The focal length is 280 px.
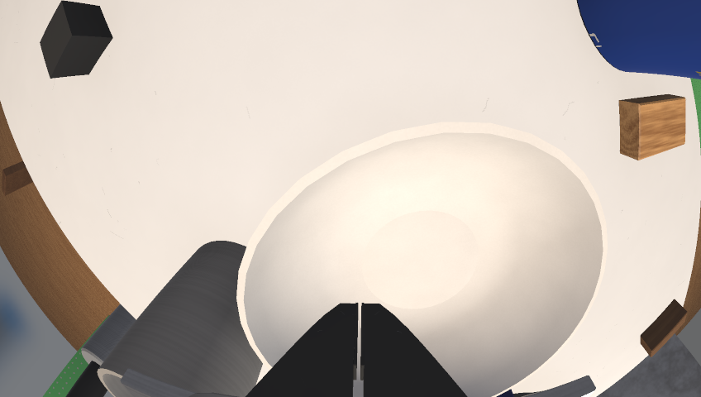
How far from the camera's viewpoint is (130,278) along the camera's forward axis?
0.17 metres

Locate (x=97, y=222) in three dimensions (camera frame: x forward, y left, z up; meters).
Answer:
(0.157, 0.200, -0.019)

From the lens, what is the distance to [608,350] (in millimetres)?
192

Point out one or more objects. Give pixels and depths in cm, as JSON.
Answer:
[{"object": "mug", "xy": [191, 331], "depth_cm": 9.1}, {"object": "bowl", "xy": [435, 250], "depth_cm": 14.3}, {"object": "block", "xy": [647, 125], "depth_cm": 9.3}]

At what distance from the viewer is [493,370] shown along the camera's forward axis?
131 mm

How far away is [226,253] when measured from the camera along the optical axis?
14.1 cm

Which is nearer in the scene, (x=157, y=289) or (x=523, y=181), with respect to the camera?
(x=523, y=181)

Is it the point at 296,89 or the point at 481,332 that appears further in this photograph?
the point at 481,332

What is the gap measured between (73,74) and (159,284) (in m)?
0.16

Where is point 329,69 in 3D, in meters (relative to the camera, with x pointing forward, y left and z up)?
(0.117, 0.009, 0.058)

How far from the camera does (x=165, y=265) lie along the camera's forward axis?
16.5 cm

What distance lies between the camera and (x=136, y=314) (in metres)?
0.19

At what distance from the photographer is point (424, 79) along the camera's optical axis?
0.382 ft

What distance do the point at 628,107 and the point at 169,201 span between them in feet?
0.92

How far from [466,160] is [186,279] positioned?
13.8cm

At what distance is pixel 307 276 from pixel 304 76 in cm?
9.6

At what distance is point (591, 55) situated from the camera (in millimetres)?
101
